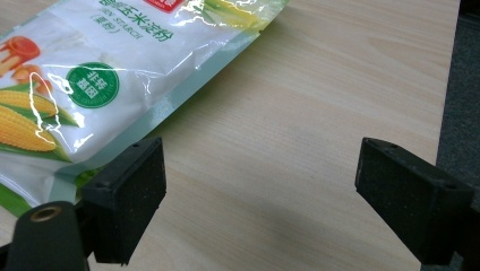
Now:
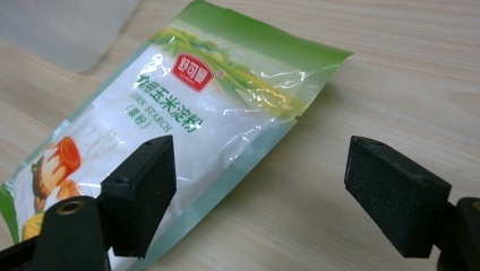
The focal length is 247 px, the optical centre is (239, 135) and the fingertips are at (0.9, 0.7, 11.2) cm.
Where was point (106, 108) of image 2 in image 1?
[69, 15]
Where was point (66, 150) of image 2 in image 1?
[18, 45]
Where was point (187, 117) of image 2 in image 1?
[157, 31]
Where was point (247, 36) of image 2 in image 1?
out of view
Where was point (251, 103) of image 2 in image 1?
[220, 21]
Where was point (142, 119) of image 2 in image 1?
[110, 25]
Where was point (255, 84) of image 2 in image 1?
[223, 6]
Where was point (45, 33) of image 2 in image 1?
out of view
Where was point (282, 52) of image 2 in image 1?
out of view
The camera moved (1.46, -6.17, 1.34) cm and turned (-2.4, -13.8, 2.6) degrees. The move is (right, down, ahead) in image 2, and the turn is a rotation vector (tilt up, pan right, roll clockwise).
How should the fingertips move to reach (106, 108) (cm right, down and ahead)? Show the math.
In image 1: (69, 15)
Lens distortion: small
Without the rotation = (69, 15) rotated by (2.4, 13.8, -2.6) degrees = (139, 24)
Shift in y = 24 − 108 = -84 px
Pixels from centre = 24 − 135 = -111 px
Depth = (focal length × move down − pixels from centre × move ahead) / shift = (247 × (-6.17) − (-111) × 1.34) / (-84) = (-1523.99 − (-148.74)) / (-84) = -1375.25 / (-84) = 16.4 cm
Right of the camera = (x − centre x) × depth / focal length = (106 − 239) × 16.4 / 247 = -8.8 cm
Down from the camera = (y − centre y) × depth / focal length = (108 − 135) × 16.4 / 247 = -1.8 cm
Offset = (right, down, depth) − fingertips = (-8.8, -1.8, 16.4) − (0.9, 0.7, 11.2) = (-9.7, -2.5, 5.2) cm
Between the fingers? no
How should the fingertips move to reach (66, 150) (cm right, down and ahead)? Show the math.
In image 1: (18, 45)
Lens distortion: small
Without the rotation = (18, 45) rotated by (2.4, 13.8, -2.6) degrees = (102, 56)
Shift in y = 56 − 150 = -94 px
Pixels from centre = 56 − 135 = -79 px
Depth = (focal length × move down − pixels from centre × move ahead) / shift = (247 × (-6.17) − (-79) × 1.34) / (-94) = (-1523.99 − (-105.86)) / (-94) = -1418.13 / (-94) = 15.1 cm
Right of the camera = (x − centre x) × depth / focal length = (66 − 239) × 15.1 / 247 = -10.6 cm
Down from the camera = (y − centre y) × depth / focal length = (150 − 135) × 15.1 / 247 = 0.9 cm
Offset = (right, down, depth) − fingertips = (-10.6, 0.9, 15.1) − (0.9, 0.7, 11.2) = (-11.5, 0.2, 3.9) cm
Between the fingers? no
